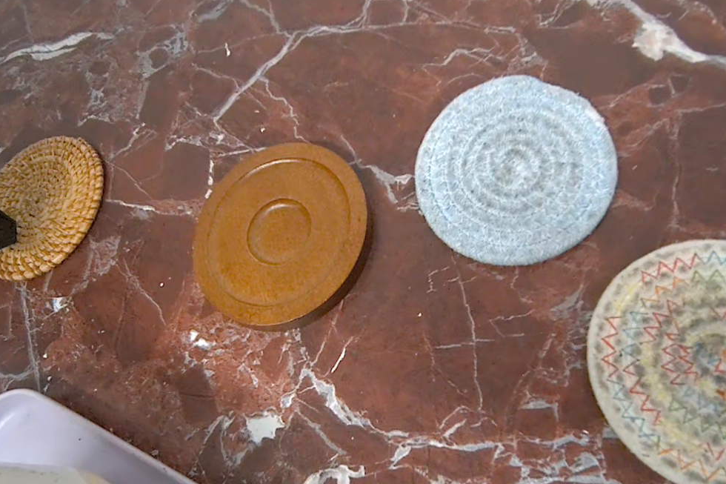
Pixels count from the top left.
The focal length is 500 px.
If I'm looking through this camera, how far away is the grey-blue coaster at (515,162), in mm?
272 millimeters

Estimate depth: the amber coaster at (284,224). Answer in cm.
29.8 centimeters

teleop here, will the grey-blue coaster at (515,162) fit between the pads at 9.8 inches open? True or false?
True

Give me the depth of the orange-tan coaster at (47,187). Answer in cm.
35.9 centimeters

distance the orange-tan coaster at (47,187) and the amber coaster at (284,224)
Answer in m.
0.195 meters

